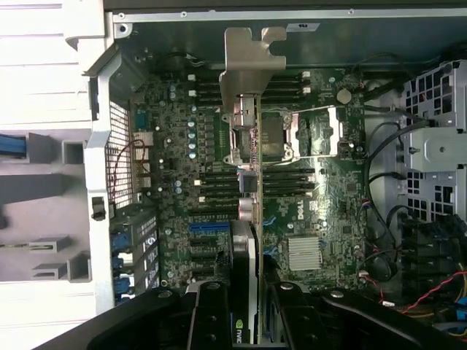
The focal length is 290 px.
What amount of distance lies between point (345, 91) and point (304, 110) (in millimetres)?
71

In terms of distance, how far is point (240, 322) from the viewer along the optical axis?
0.132 metres

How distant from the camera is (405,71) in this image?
38.2cm

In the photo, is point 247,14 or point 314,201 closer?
point 247,14

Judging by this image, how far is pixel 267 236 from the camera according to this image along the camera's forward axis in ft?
1.278

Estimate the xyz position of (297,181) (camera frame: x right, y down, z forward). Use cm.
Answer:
(8.7, 0.4, 38.6)

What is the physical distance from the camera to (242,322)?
0.433ft

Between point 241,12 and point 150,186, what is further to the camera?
point 150,186

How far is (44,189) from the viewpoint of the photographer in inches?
14.03

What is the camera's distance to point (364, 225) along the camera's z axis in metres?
0.394

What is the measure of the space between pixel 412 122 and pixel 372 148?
2.43 inches

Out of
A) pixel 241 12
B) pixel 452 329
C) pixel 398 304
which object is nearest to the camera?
pixel 241 12

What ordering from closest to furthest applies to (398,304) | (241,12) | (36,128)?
(241,12) → (398,304) → (36,128)

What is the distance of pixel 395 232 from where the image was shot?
15.32 inches

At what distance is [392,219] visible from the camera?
402mm

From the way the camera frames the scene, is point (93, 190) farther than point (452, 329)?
No

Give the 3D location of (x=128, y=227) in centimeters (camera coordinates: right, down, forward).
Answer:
(-10.0, 4.7, 27.5)

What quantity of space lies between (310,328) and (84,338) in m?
0.060

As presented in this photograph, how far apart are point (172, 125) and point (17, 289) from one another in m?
0.319

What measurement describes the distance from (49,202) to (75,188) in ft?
0.137

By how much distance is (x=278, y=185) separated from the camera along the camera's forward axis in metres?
0.384

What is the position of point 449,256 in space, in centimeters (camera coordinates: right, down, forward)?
(24.3, 8.8, 31.9)

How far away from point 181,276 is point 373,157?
0.297 m
